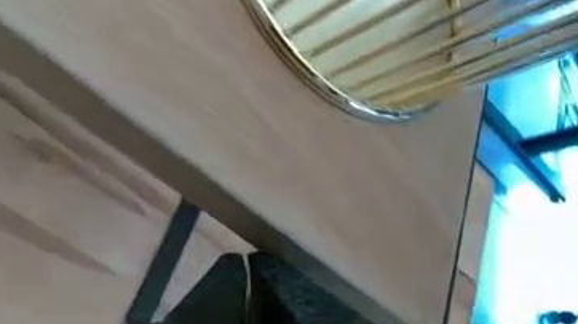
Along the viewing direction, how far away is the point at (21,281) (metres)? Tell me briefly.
The estimated depth of the point at (21,281) from the camera is 0.194 metres.
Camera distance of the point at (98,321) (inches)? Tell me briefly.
The range from the camera to the point at (98,321) is 8.3 inches.
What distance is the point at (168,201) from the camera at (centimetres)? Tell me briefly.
In camera coordinates, the point at (168,201) has a depth of 24.9 centimetres.
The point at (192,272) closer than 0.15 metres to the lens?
no
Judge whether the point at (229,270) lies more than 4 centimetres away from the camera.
yes
